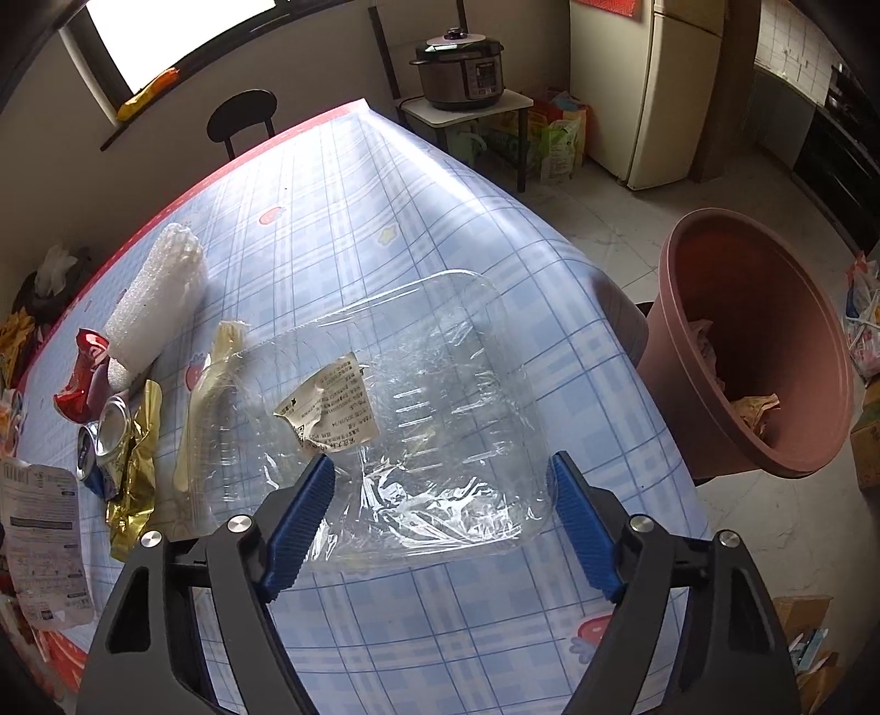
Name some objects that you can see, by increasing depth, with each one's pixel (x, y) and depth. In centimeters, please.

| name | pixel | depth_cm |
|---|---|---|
| clear plastic tray | [456, 463] | 14.0 |
| pale yellow plastic wrapper | [223, 358] | 18.7 |
| black chair | [244, 109] | 58.9 |

